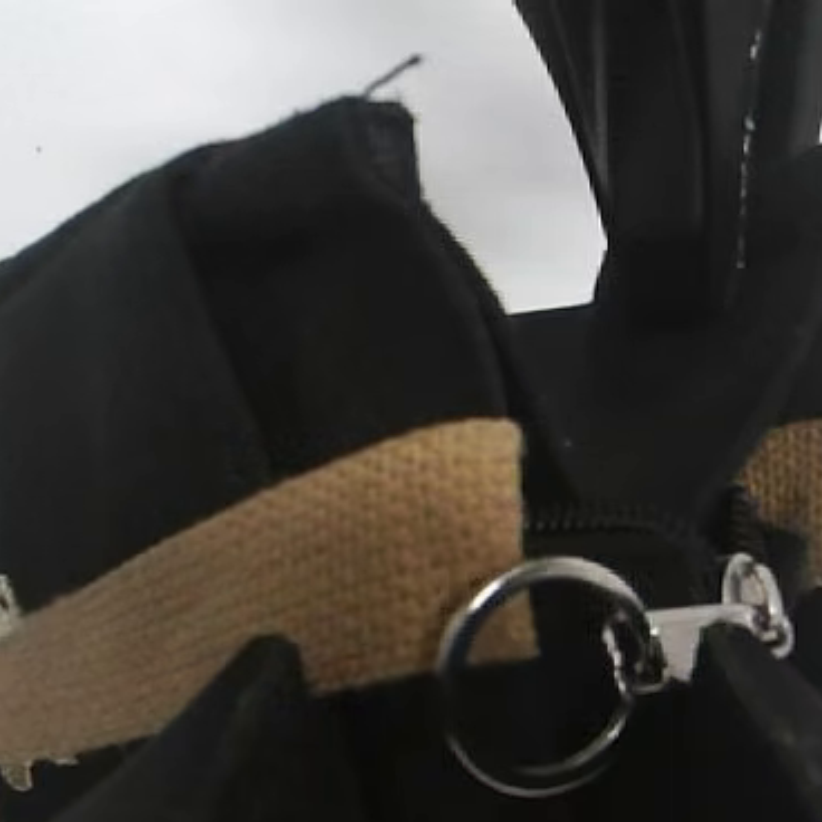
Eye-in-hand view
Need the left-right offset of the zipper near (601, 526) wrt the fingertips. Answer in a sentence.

To be in line with the zipper near (601, 526), the fingertips should slide 0.4in right.

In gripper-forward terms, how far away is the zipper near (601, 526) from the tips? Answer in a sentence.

Moving straight along its axis, the tool tip reaches the level of the zipper near (601, 526) after 0.4in.

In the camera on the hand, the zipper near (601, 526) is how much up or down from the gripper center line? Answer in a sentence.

To bring the jaws onto the zipper near (601, 526) vertically in the wrist view, the gripper should travel 0.8in up.

